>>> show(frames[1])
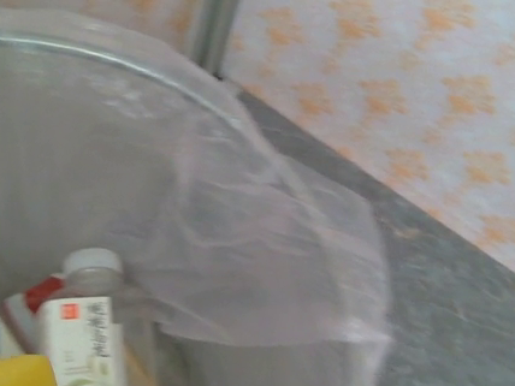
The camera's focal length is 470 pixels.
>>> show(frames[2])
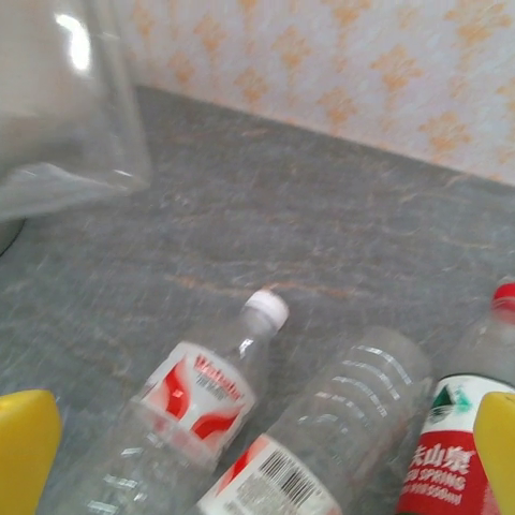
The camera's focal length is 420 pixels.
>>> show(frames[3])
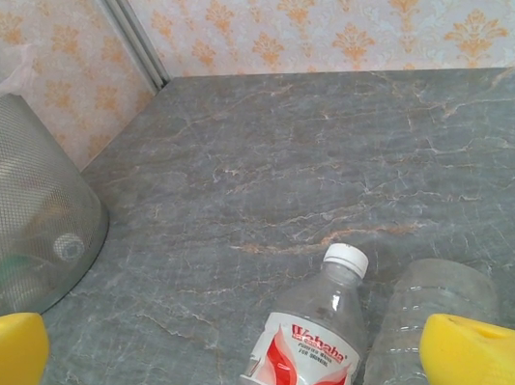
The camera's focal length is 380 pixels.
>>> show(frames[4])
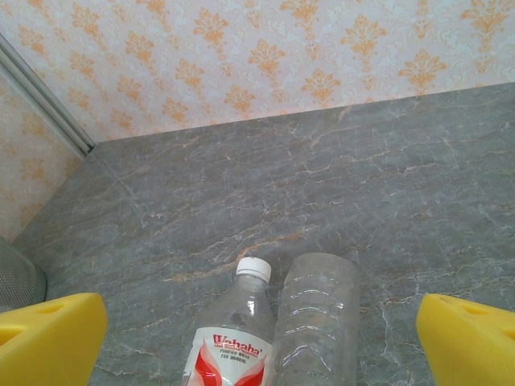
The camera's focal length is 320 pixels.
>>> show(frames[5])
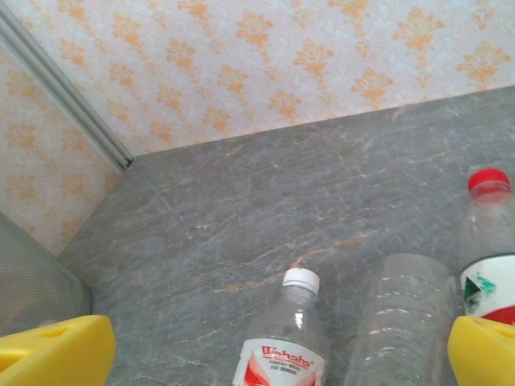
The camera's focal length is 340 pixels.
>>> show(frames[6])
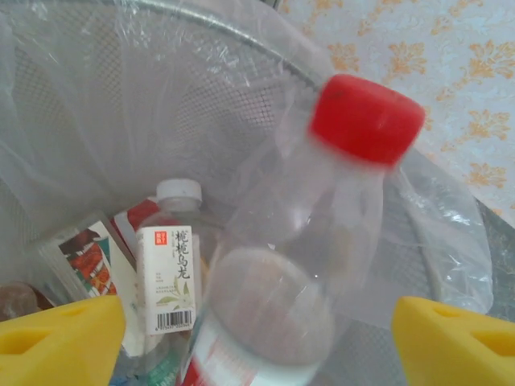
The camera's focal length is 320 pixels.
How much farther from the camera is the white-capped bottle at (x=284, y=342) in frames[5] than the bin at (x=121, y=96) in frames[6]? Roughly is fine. 61 mm
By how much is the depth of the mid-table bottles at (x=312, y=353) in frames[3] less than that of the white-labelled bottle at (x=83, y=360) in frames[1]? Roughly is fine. 65 mm
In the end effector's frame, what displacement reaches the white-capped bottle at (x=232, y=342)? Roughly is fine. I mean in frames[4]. Left 21 mm, then down 127 mm, then forward 88 mm
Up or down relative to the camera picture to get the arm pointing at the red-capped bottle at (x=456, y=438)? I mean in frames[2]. Down
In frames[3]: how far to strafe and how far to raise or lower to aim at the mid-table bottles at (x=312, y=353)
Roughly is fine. Right 48 mm, then down 115 mm
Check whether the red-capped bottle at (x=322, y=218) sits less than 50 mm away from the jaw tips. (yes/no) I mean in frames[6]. No
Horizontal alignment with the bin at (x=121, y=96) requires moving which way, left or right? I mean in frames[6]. Left
